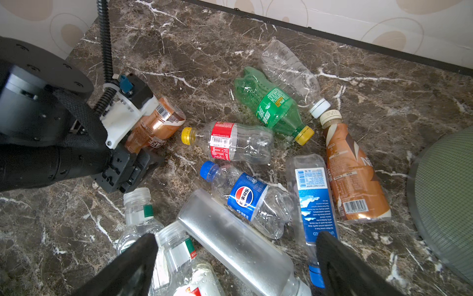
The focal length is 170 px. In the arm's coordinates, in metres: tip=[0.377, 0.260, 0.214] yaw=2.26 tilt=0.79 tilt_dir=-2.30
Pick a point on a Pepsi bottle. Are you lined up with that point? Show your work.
Pepsi bottle: pixel (260, 201)
Spot straight below the gripper: (250, 218)
Offset right in the image: about 0.015 m
Offset up in the image: about 0.021 m
Image right, in the arm's axes = (cos(yaw), sin(yaw)) = (cos(2.26), sin(2.26)) = (-0.636, 0.772)
Image up, in the arm's axes = (-sin(yaw), cos(yaw)) = (-0.772, -0.636)
Move = offset right * image right + offset up * image up = 0.015 * (-0.636, 0.772) + 0.021 * (-0.772, -0.636) = (-0.026, -0.002) m
Target = tip + move = (0.377, 0.260) + (-0.026, -0.002) = (0.351, 0.258) m
Distance to move = sqrt((-0.026)^2 + (-0.002)^2) = 0.026 m
Lined up (within 0.02 m)? 0.026 >= 0.02, so no
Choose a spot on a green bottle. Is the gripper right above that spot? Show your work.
Green bottle: pixel (273, 106)
Spot straight below the gripper: (250, 218)
Offset right in the image: about 0.043 m
Offset up in the image: about 0.159 m
Image right, in the arm's axes = (cos(yaw), sin(yaw)) = (cos(2.26), sin(2.26)) = (-0.636, 0.772)
Image up, in the arm's axes = (-sin(yaw), cos(yaw)) = (-0.772, -0.636)
Move = offset right * image right + offset up * image up = 0.043 * (-0.636, 0.772) + 0.159 * (-0.772, -0.636) = (-0.150, -0.068) m
Target = tip + move = (0.377, 0.260) + (-0.150, -0.068) = (0.227, 0.192) m
Distance to move = sqrt((-0.150)^2 + (-0.068)^2) = 0.165 m
Lined up (within 0.02 m)? 0.165 >= 0.02, so no
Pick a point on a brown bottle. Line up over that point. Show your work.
Brown bottle: pixel (360, 199)
Spot straight below the gripper: (250, 218)
Offset right in the image: about 0.145 m
Offset up in the image: about 0.023 m
Image right, in the arm's axes = (cos(yaw), sin(yaw)) = (cos(2.26), sin(2.26)) = (-0.636, 0.772)
Image up, in the arm's axes = (-sin(yaw), cos(yaw)) = (-0.772, -0.636)
Move = offset right * image right + offset up * image up = 0.145 * (-0.636, 0.772) + 0.023 * (-0.772, -0.636) = (-0.110, 0.097) m
Target = tip + move = (0.377, 0.260) + (-0.110, 0.097) = (0.267, 0.357) m
Distance to move = sqrt((-0.110)^2 + 0.097^2) = 0.147 m
Lined up to begin with (within 0.02 m)? 0.147 >= 0.02, so no
